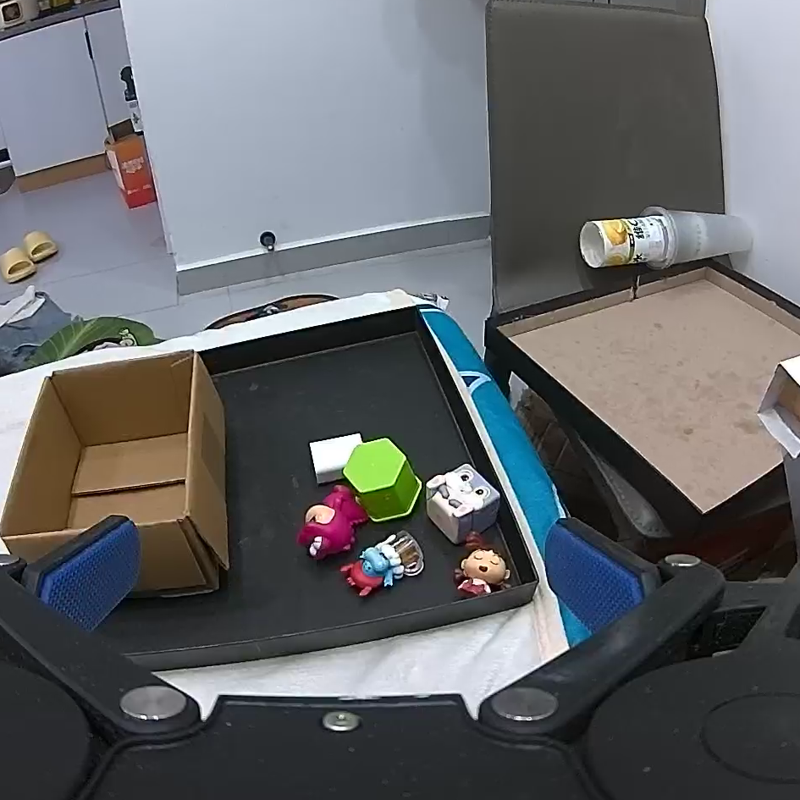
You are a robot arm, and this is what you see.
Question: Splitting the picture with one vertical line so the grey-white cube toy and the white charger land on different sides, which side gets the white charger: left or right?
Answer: left

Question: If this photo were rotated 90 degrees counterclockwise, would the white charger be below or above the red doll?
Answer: below

